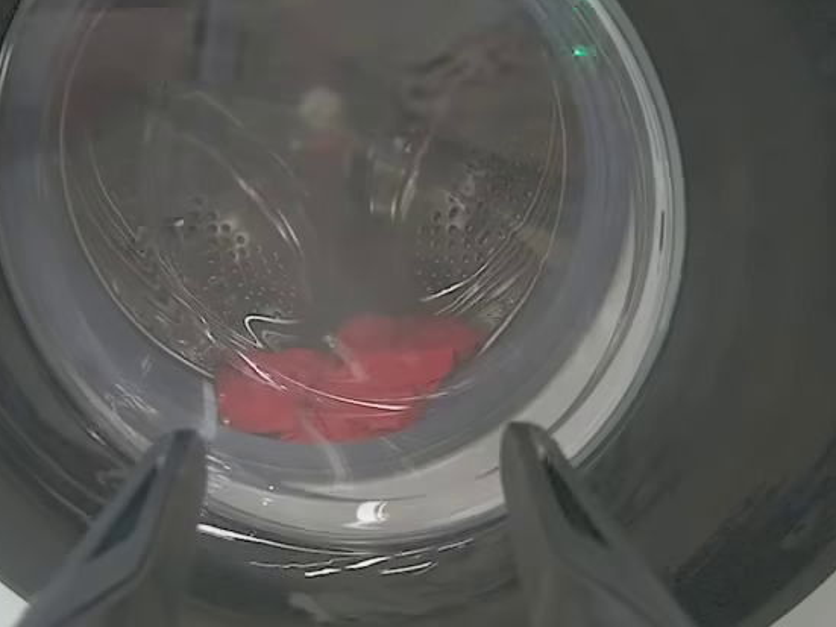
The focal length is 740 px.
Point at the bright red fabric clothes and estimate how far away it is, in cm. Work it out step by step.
Pixel: (348, 372)
Edge pixels: (226, 423), (475, 340)
Apparent size = √((475 − 226)² + (423 − 340)²) = 262 px
Actual size ≈ 15.9 cm
Depth = focal length × actual size ÷ apparent size = 740 × 15.9 ÷ 262 = 44.9 cm
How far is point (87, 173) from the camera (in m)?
0.380
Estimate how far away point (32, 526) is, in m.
0.400
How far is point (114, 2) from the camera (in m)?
0.329
